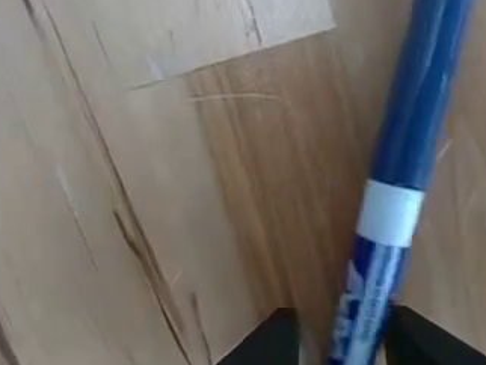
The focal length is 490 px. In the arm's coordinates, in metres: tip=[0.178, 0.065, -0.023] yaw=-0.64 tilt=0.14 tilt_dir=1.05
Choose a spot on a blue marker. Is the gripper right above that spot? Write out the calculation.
Blue marker: at (359, 344)
Spot straight below the gripper: (348, 324)
Gap right in the image: about 0.001 m
Gap up in the image: about 0.002 m
Image right, in the arm's axes = (cos(yaw), sin(yaw)) = (cos(-0.64), sin(-0.64)) = (0.802, -0.597)
Image up, in the arm's axes = (-sin(yaw), cos(yaw)) = (0.597, 0.802)
Move = gap right * image right + gap up * image up = 0.001 * (0.802, -0.597) + 0.002 * (0.597, 0.802) = (0.002, 0.001) m
New position = tip + move = (0.178, 0.065) + (0.002, 0.001) = (0.180, 0.066) m
Length of the move = sqrt(0.002^2 + 0.001^2) = 0.002 m
Lined up (within 0.02 m)? 0.002 < 0.02, so yes
